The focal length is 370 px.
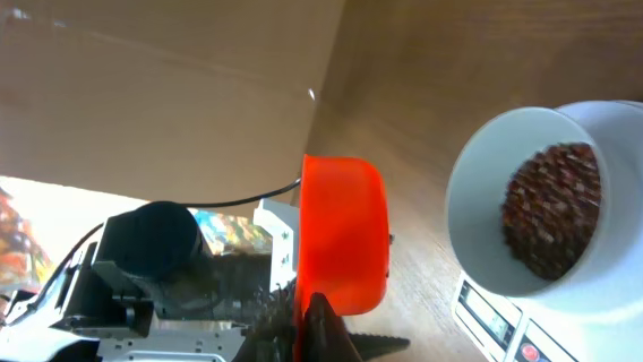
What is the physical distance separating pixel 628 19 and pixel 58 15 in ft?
3.395

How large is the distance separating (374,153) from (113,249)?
468 mm

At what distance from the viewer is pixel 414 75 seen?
54.6 centimetres

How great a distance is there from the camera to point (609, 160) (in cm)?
20.3

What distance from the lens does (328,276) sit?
104mm

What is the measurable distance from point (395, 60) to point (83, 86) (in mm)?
770

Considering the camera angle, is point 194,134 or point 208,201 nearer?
point 194,134

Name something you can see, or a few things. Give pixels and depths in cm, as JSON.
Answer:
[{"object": "bowl", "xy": [472, 199], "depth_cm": 29.6}]

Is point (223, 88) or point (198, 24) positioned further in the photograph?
point (223, 88)

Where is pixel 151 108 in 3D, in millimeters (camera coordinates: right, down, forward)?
(-444, -190, 932)

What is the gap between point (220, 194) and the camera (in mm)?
1057

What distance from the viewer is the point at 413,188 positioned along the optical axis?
50.0cm

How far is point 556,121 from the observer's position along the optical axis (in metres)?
0.237

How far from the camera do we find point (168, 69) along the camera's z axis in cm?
90.3

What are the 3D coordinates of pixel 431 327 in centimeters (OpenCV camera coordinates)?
(12.3, 16.4, 41.9)

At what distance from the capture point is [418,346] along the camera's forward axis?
0.437 metres

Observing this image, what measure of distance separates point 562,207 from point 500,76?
0.186 meters
